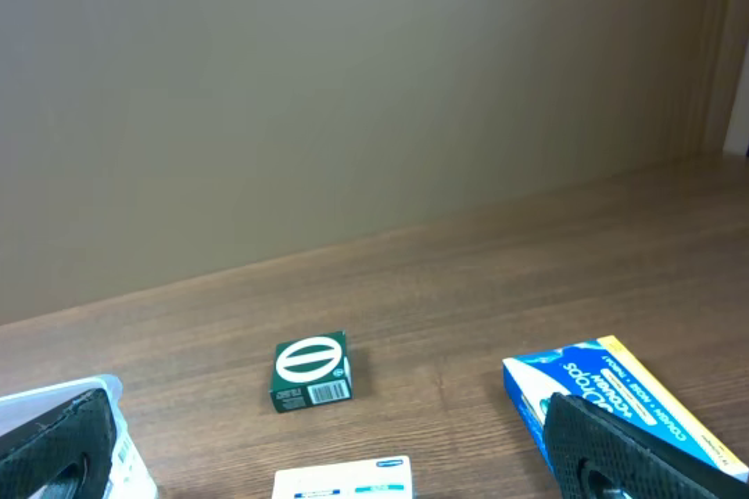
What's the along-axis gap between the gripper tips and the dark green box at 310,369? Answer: Estimated 22.6 centimetres.
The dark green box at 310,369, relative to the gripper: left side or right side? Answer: Left for the dark green box at 310,369.
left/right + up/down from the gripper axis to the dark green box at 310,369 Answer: Move the gripper 2.8 centimetres to the left and 17.6 centimetres down.
